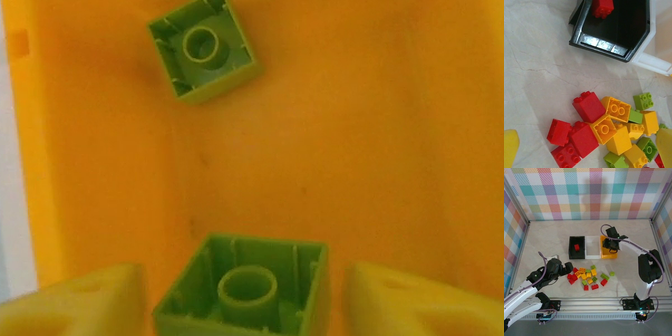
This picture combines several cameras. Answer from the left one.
In this image, the orange bin located at (387, 74) sits on the gripper's right.
The distance from the fingertips to the green lego located at (244, 297) is 0.015 m.
In the wrist camera image, the vertical offset of the orange bin located at (387, 74) from the gripper's pointing line is 0.017 m up.
